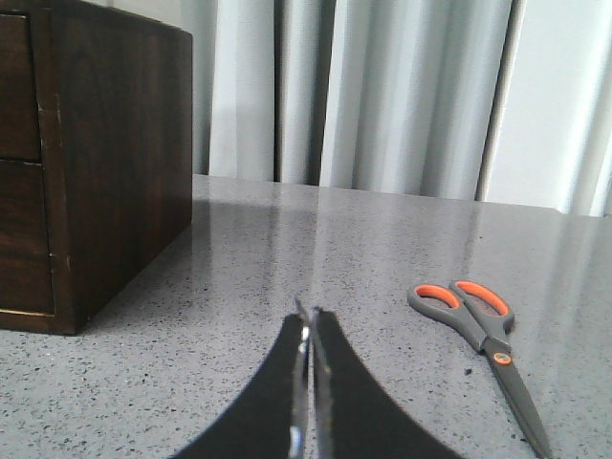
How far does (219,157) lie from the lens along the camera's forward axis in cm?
76.7

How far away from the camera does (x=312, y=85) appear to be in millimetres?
725

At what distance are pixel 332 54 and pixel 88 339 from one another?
0.536 m

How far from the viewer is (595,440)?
253 millimetres

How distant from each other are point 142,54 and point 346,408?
0.359m

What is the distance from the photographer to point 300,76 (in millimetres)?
712

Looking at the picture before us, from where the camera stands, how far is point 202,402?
258 millimetres

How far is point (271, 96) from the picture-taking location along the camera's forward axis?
2.420ft

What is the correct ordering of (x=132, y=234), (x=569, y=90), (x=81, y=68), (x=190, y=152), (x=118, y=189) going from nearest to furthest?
(x=81, y=68)
(x=118, y=189)
(x=132, y=234)
(x=190, y=152)
(x=569, y=90)

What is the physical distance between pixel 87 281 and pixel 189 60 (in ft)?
0.866

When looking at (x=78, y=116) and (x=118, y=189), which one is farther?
(x=118, y=189)

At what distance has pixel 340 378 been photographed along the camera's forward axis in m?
0.083

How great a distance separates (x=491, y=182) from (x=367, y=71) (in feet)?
0.860

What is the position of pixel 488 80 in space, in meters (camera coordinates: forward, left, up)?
(0.692, -0.262, 0.203)

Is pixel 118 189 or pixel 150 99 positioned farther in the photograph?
pixel 150 99

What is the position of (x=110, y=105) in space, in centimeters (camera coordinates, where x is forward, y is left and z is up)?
(32.2, 13.6, 7.8)

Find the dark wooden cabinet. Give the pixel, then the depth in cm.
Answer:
(116, 163), 33.8 cm

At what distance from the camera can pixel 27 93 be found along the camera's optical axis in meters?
0.260
